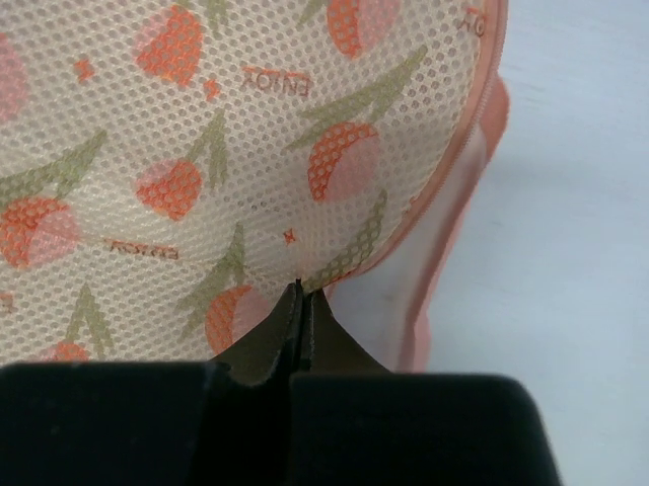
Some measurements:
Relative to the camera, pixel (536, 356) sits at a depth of 0.212 m.
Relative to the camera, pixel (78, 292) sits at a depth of 0.145 m.
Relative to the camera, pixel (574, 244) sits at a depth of 0.201 m.
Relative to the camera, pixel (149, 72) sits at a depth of 0.134 m.
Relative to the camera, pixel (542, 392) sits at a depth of 0.219 m.
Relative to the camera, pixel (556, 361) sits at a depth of 0.216 m.
